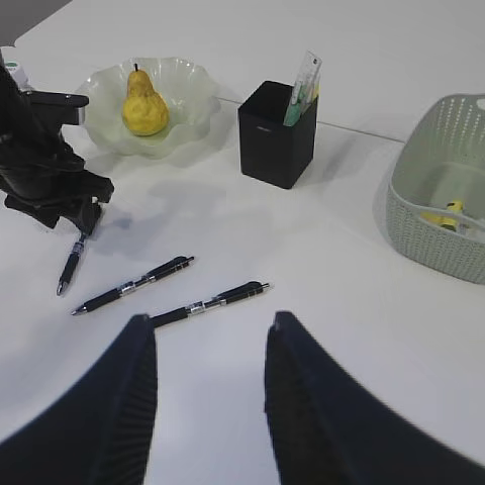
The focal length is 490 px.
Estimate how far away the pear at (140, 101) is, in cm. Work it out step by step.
Physical size ≈ 5.7 cm
Opposite edges: (122, 113), (156, 92)
Apparent size = √((156 − 122)² + (113 − 92)²) = 40 px
Distance = focal length × physical size / apparent size = 490 × 5.7 / 40 = 69.8 cm
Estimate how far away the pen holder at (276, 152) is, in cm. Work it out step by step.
Physical size ≈ 12.3 cm
Opposite edges: (270, 183), (280, 84)
Apparent size = √((280 − 270)² + (183 − 84)²) = 100 px
Distance = focal length × physical size / apparent size = 490 × 12.3 / 100 = 60.3 cm
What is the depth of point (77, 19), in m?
1.04
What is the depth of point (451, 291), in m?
0.52
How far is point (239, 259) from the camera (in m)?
0.57
